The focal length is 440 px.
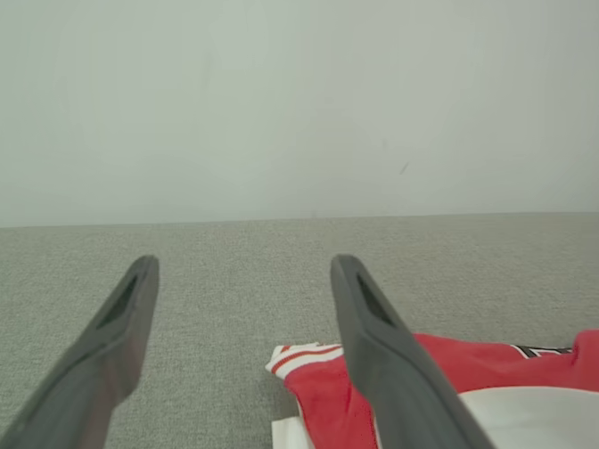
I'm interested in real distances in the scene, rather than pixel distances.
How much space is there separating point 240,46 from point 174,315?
13.50 inches

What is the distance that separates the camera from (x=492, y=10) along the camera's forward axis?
1.751 ft

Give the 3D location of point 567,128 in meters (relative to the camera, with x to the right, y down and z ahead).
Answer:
(0.348, -0.125, 0.614)

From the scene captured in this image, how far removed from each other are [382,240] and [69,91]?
381mm

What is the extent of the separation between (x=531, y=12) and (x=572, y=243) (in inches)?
11.71

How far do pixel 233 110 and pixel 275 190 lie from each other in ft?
0.380

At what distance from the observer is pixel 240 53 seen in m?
0.492

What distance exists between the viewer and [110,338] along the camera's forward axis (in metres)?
0.075

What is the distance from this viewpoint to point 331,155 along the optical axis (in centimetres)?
56.2

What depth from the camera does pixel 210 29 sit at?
0.476 m

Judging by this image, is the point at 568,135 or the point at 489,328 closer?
the point at 489,328

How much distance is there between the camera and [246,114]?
20.47 inches

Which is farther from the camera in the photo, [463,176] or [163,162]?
[463,176]

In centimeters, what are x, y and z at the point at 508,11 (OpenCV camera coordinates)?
(24.2, -24.9, 53.8)

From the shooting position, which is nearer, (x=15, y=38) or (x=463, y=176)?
(x=15, y=38)

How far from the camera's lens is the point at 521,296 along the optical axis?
0.321m

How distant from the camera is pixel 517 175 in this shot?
62.7 cm

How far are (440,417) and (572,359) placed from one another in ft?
0.669

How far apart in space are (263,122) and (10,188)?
1.062 feet

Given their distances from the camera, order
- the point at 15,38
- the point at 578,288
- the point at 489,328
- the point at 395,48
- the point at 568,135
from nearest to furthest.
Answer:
the point at 489,328 → the point at 578,288 → the point at 15,38 → the point at 395,48 → the point at 568,135

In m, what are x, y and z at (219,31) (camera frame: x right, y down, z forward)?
(-0.090, -0.216, 0.479)

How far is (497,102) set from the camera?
581 mm

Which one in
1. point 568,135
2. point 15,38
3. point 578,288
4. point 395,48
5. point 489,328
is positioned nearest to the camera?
point 489,328
